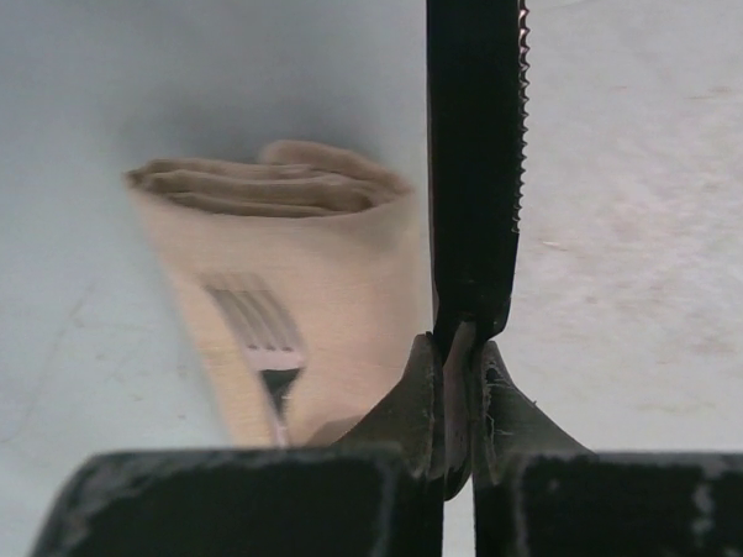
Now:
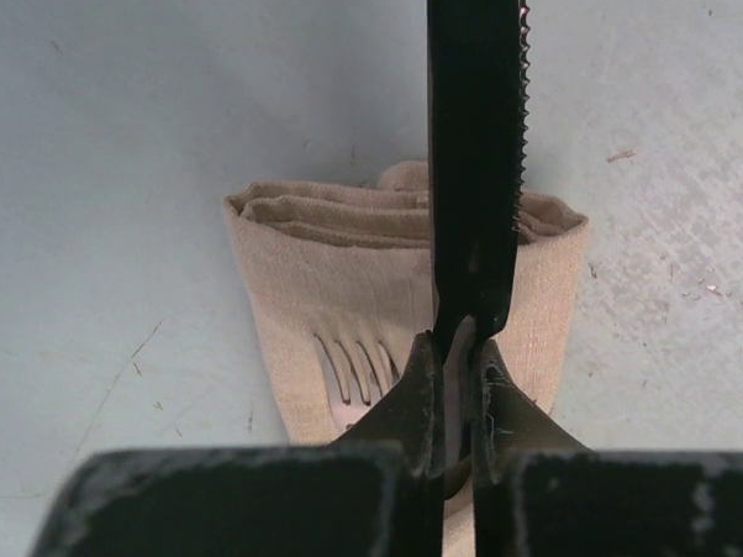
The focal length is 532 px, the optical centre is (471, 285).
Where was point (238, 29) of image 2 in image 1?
[127, 30]
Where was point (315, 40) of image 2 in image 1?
[191, 39]
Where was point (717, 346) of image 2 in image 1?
[565, 296]
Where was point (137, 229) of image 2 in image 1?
[63, 200]
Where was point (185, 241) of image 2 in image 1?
[106, 211]
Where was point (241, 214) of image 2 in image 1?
[140, 185]
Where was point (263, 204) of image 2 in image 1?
[161, 178]
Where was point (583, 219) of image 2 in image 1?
[413, 188]
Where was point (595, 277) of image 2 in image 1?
hidden
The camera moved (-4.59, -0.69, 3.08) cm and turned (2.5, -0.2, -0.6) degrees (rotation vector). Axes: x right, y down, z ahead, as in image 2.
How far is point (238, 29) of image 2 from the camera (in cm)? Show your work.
Same point in image 1: (127, 30)
Lens distortion: small
Corrected for the turn = (127, 30) rotated by (-2.5, 0.2, 0.6) degrees = (139, 55)
Disparity in x = 139 - 238 = -99 px
Pixels from centre = 139 - 471 = -332 px
Depth = (focal length * move right - pixels from centre * move ahead) / disparity = (532 * (-4.59) - (-332) * 3.08) / (-99) = (-2441.88 - (-1022.56)) / (-99) = -1419.32 / (-99) = 14.3 cm
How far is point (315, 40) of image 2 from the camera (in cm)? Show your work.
Same point in image 1: (191, 39)
Lens distortion: small
Corrected for the turn = (191, 39) rotated by (-2.5, 0.2, 0.6) degrees = (201, 64)
Disparity in x = 201 - 315 = -114 px
Pixels from centre = 201 - 471 = -270 px
Depth = (focal length * move right - pixels from centre * move ahead) / disparity = (532 * (-4.59) - (-270) * 3.08) / (-114) = (-2441.88 - (-831.6)) / (-114) = -1610.28 / (-114) = 14.1 cm
